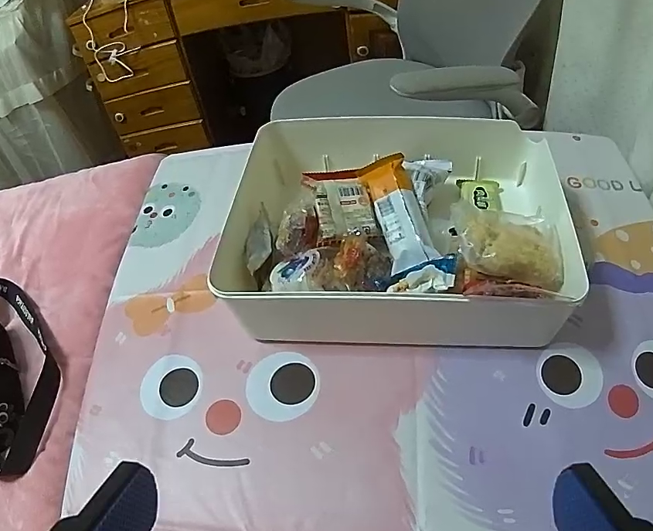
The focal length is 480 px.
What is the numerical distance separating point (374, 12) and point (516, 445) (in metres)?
1.087

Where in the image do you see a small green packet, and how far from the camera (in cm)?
(481, 192), 51.3 cm

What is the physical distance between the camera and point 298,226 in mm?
450

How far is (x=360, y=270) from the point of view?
43.7cm

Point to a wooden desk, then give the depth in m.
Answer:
[214, 11], 1.198 m

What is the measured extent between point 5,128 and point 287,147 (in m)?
1.348

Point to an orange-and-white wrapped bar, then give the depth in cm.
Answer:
(392, 212), 45.9 cm

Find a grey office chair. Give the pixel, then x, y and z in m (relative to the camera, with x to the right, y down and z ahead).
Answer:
[469, 11], at (0.275, -0.522, 0.834)

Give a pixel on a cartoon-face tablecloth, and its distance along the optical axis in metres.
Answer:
(276, 505), 0.347 metres

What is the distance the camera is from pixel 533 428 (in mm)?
357

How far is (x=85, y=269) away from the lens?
722 millimetres

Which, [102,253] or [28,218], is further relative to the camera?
[28,218]

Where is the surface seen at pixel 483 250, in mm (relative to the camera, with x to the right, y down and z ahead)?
(133, -15, 393)

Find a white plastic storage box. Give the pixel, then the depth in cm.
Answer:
(399, 312), 37.3 cm

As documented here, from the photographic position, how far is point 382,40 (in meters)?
1.266

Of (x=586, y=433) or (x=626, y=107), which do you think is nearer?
(x=586, y=433)

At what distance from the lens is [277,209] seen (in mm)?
548

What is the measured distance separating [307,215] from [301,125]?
0.134 meters

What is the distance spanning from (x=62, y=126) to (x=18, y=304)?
0.897 metres

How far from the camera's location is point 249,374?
0.427 metres

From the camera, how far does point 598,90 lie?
61.8 centimetres

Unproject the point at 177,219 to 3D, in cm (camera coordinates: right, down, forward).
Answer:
(-18.6, -6.1, 57.7)

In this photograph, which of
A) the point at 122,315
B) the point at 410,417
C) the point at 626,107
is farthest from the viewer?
the point at 626,107
